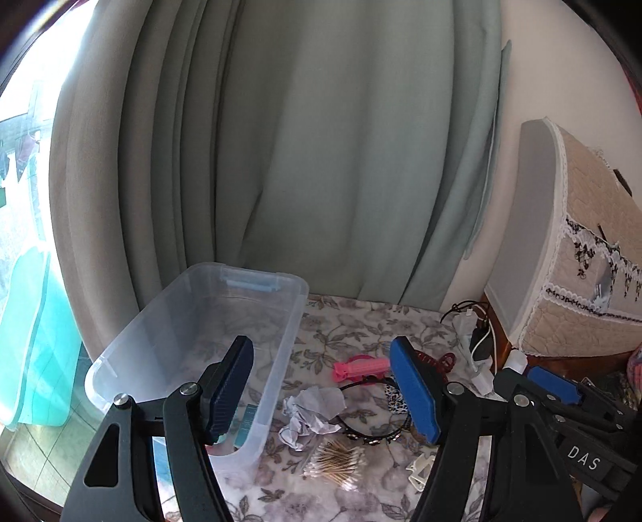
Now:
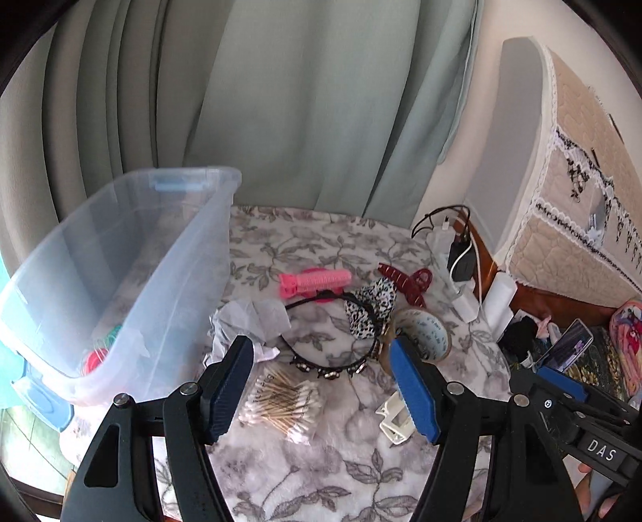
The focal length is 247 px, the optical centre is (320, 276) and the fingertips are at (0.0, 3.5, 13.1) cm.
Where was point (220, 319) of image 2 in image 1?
[297, 404]
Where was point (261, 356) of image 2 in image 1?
[326, 430]
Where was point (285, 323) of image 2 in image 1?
[342, 405]
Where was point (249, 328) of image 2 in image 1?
[319, 411]
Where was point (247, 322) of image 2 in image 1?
[318, 407]
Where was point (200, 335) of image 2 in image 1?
[274, 412]
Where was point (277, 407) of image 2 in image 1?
[334, 465]
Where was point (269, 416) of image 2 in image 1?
[328, 472]
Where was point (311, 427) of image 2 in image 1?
[359, 479]
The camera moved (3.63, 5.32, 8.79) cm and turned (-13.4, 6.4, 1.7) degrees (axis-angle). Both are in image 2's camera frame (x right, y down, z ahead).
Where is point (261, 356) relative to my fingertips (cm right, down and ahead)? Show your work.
Same point in image 1: (326, 430)
Lens distortion: too large to triangulate
Depth by eye ≈ 21.8 cm
Right of the camera ≈ -5.5 cm
Down from the camera ≈ 7.5 cm
Offset = (right, down, depth) − fingertips = (-5.5, 7.5, 21.8) − (0.0, 3.5, 13.1) = (-5.5, 4.0, 8.7) cm
If I closed now, would that point be between the fingertips? no
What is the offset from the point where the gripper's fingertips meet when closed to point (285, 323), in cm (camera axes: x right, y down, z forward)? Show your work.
Same point in image 1: (342, 405)
Lens distortion: too large to triangulate
Depth by eye ≈ 26.4 cm
Right of the camera = (x − centre x) × depth ÷ focal length = (285 − 320) × 26.4 ÷ 247 = -3.7 cm
Down from the camera = (y − centre y) × depth ÷ focal length = (323 − 276) × 26.4 ÷ 247 = 5.0 cm
Offset = (right, down, depth) − fingertips = (-3.7, 5.0, 26.4) − (0.0, 3.5, 13.1) = (-3.7, 1.5, 13.3) cm
If I closed now, would that point be between the fingertips? no
